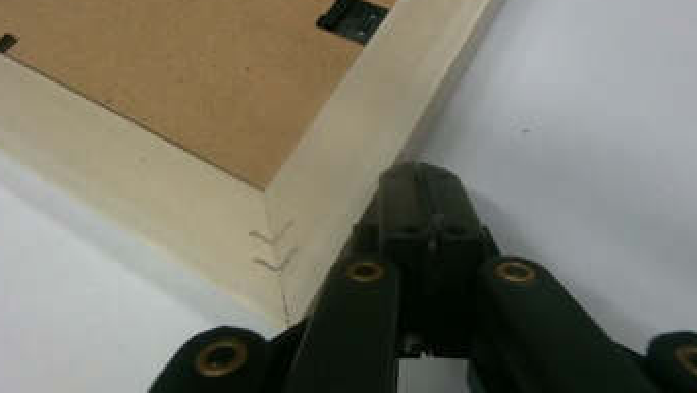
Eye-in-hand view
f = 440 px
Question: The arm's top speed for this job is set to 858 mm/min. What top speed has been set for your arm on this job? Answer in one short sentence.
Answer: The top speed is set to 858 mm/min.

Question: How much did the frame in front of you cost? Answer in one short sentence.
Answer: I can't tell the frame's price from a photo.

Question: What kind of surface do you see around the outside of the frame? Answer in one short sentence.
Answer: The frame is on a plain white surface.

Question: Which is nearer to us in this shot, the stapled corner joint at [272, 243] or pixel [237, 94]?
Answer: The stapled corner joint at [272, 243].

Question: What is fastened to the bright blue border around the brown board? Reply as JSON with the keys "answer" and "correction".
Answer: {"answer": "A black fitting is at the edge of the board, by the border.", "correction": "The border is pale cream, not bright blue."}

